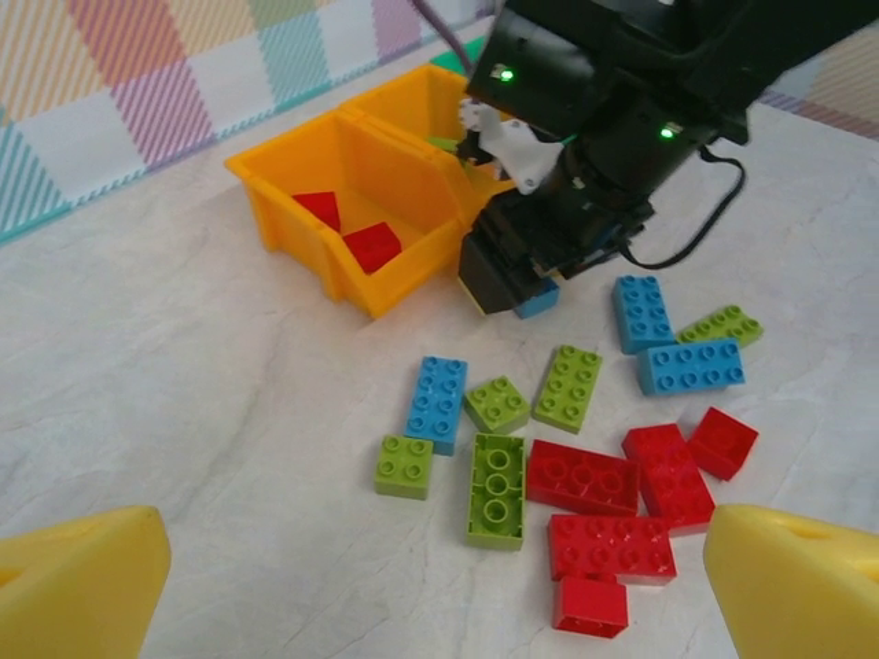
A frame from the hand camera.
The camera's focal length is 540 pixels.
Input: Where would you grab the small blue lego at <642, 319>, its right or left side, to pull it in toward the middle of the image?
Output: Left
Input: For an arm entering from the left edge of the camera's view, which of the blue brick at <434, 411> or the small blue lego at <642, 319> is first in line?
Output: The blue brick
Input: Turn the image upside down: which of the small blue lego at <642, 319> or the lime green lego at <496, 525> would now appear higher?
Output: The lime green lego
